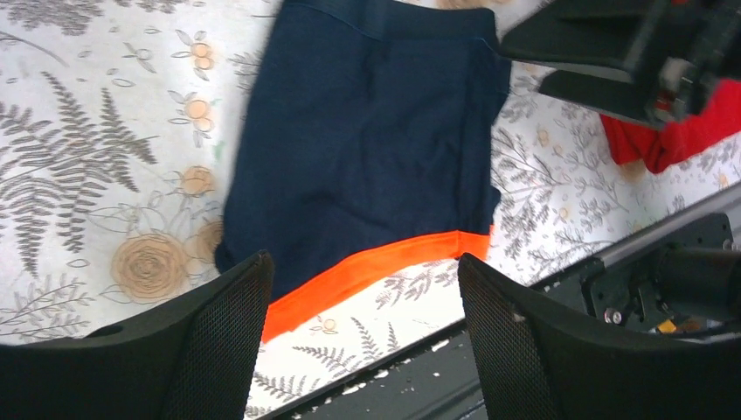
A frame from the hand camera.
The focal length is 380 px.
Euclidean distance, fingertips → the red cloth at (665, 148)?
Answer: approx. 12.2 in
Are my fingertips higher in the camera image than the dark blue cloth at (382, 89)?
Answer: no
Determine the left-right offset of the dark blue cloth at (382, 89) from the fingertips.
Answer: right by 0.3 in
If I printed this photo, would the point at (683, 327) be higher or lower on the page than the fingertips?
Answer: lower
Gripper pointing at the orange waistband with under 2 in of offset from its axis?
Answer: no
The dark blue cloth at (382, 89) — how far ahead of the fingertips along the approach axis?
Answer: approx. 5.6 in
